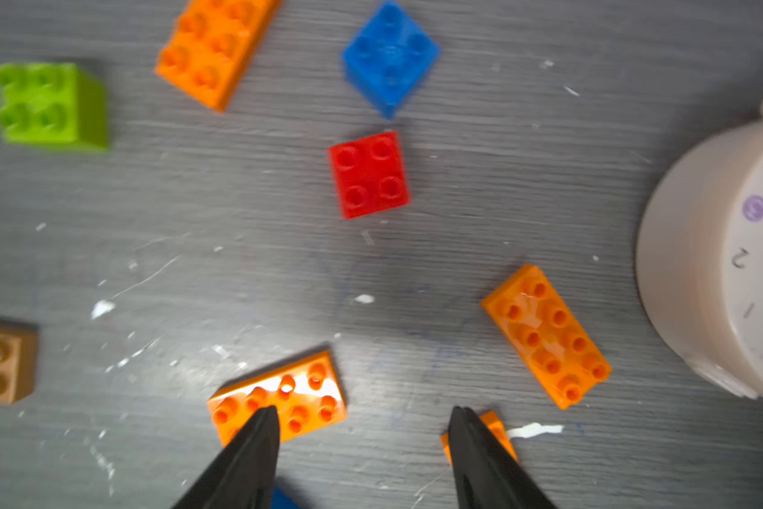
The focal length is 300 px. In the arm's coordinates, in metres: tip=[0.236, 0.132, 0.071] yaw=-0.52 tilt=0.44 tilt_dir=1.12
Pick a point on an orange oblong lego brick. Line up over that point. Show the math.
Orange oblong lego brick: at (302, 388)
Where the gripper would land: (380, 349)
Error right in the image ≈ -0.037 m
Error up in the image ≈ -0.016 m
Image right, in the arm's axes = (cos(yaw), sin(yaw)) = (cos(-0.52), sin(-0.52)) = (0.868, -0.497)
Image up, in the arm's axes = (-sin(yaw), cos(yaw)) = (0.497, 0.868)
Move = error right × image right + error up × image up = -0.037 × (0.868, -0.497) + (-0.016) × (0.497, 0.868) = (-0.040, 0.005) m
Goal = tip + move = (0.236, 0.132) + (-0.040, 0.005) = (0.196, 0.137) m
Distance to move = √((-0.040)² + 0.005²) = 0.040 m
Lined up to begin with (within 0.02 m)? 0.040 ≥ 0.02, so no
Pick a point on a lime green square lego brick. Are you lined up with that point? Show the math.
Lime green square lego brick: at (53, 115)
Where the gripper would land: (380, 349)
Error right in the image ≈ -0.144 m
Error up in the image ≈ 0.102 m
Image right, in the arm's axes = (cos(yaw), sin(yaw)) = (cos(-0.52), sin(-0.52)) = (0.868, -0.497)
Image up, in the arm's axes = (-sin(yaw), cos(yaw)) = (0.497, 0.868)
Move = error right × image right + error up × image up = -0.144 × (0.868, -0.497) + 0.102 × (0.497, 0.868) = (-0.074, 0.160) m
Goal = tip + move = (0.236, 0.132) + (-0.074, 0.160) = (0.162, 0.292) m
Distance to move = √((-0.074)² + 0.160²) = 0.176 m
Lined up (within 0.02 m)? 0.176 ≥ 0.02, so no
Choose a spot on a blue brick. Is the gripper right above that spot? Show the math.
Blue brick: at (390, 55)
Where the gripper would land: (380, 349)
Error right in the image ≈ 0.004 m
Error up in the image ≈ 0.126 m
Image right, in the arm's axes = (cos(yaw), sin(yaw)) = (cos(-0.52), sin(-0.52)) = (0.868, -0.497)
Image up, in the arm's axes = (-sin(yaw), cos(yaw)) = (0.497, 0.868)
Move = error right × image right + error up × image up = 0.004 × (0.868, -0.497) + 0.126 × (0.497, 0.868) = (0.066, 0.107) m
Goal = tip + move = (0.236, 0.132) + (0.066, 0.107) = (0.302, 0.239) m
Distance to move = √(0.066² + 0.107²) = 0.126 m
Lined up (within 0.02 m)? 0.126 ≥ 0.02, so no
